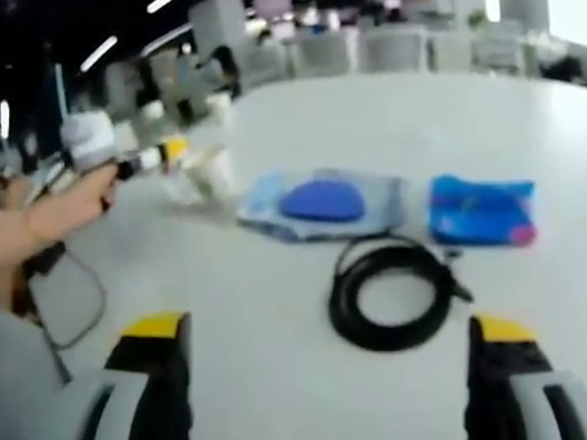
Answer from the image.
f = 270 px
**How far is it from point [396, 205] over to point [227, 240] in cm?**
Approximately 21.3 cm.

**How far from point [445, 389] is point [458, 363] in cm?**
Approximately 2.4 cm.

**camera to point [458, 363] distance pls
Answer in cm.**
Approximately 16.2 cm.

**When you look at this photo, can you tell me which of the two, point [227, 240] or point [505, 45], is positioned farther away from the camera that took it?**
Point [505, 45].

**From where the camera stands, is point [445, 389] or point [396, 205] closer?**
Point [445, 389].

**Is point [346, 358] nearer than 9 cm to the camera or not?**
No.

